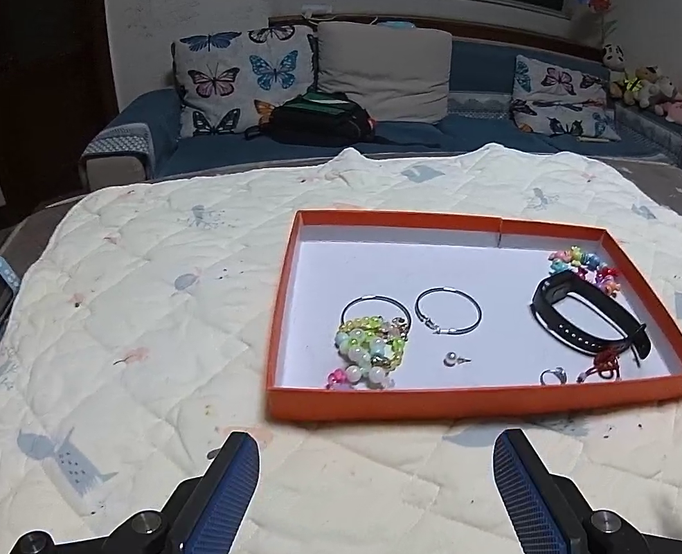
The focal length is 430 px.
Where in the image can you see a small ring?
(552, 375)

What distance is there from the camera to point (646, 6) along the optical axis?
1625 mm

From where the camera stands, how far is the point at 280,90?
169.6 centimetres

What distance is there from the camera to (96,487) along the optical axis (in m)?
0.193

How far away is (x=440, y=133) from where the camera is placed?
1.684 m

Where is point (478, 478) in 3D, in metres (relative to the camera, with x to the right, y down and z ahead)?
(0.073, 0.107, 0.200)

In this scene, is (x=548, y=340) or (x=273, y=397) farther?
(x=548, y=340)

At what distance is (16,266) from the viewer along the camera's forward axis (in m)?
0.393

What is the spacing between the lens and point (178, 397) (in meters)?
0.247

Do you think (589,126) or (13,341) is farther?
(589,126)

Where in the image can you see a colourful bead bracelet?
[586, 263]

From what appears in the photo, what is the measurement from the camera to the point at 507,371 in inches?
10.25

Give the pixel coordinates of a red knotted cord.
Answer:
(604,368)

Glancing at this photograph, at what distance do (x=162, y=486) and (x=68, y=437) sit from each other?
0.267 ft

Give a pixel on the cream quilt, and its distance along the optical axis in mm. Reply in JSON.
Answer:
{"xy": [167, 360], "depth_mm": 273}

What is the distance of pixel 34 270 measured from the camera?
366 millimetres

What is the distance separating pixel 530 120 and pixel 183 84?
1.617 metres

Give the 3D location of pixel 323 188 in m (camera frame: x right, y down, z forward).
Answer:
(-0.020, -0.098, 0.467)

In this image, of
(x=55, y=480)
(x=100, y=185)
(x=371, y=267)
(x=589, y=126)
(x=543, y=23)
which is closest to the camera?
(x=55, y=480)

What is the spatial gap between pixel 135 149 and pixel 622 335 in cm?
135.6

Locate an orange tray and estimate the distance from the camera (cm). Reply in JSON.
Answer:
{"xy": [472, 396], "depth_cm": 21.7}

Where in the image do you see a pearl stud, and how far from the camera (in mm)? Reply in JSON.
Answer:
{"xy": [453, 358], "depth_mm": 270}

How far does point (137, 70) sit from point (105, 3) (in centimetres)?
41.9
